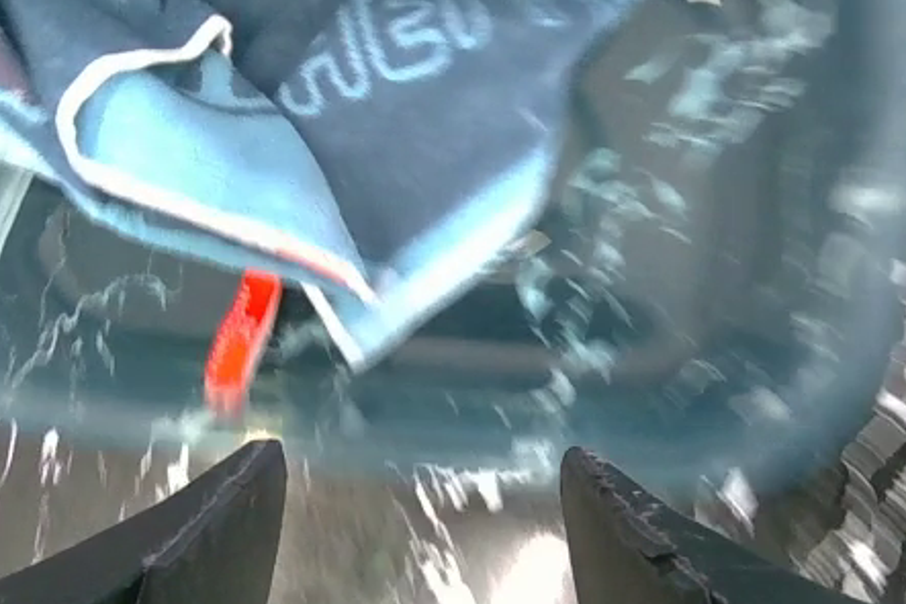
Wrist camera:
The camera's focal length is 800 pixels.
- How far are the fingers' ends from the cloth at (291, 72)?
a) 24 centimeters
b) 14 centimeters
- a
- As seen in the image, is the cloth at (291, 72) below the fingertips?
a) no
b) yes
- a
